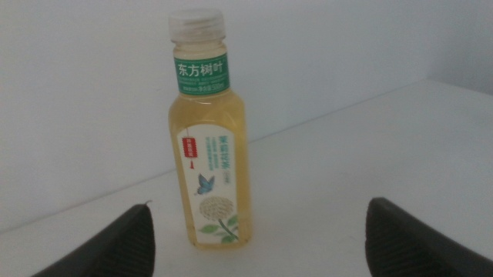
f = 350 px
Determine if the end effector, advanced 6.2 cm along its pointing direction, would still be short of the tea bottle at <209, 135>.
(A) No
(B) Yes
B
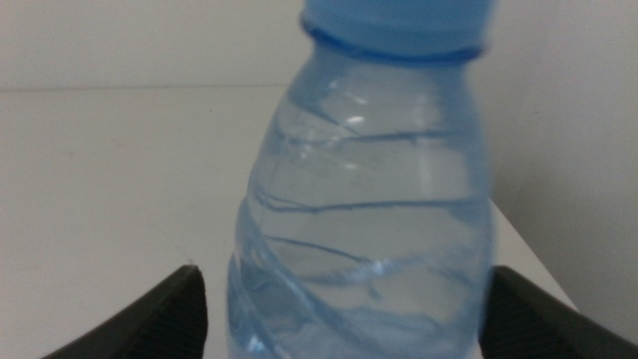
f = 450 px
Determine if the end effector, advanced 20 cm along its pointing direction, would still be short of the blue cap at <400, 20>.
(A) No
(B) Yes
B
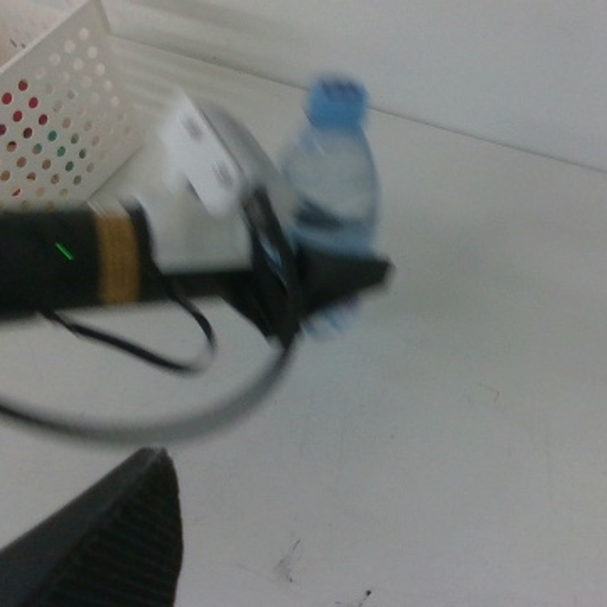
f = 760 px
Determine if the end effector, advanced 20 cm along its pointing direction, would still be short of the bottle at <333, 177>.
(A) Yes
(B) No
A
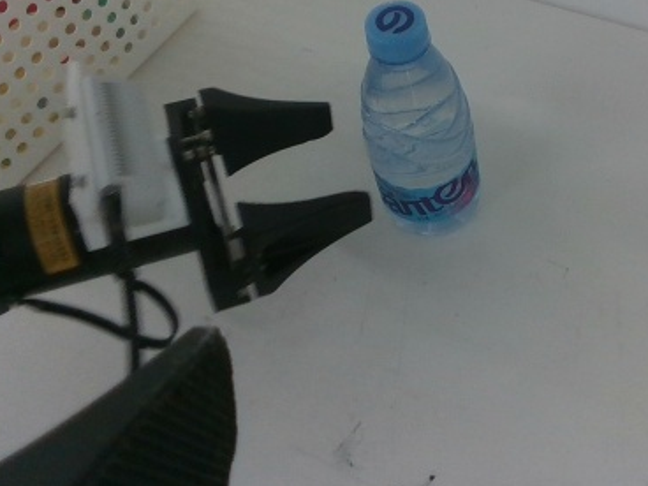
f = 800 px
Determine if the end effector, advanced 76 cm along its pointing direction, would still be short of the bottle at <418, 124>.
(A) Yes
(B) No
B
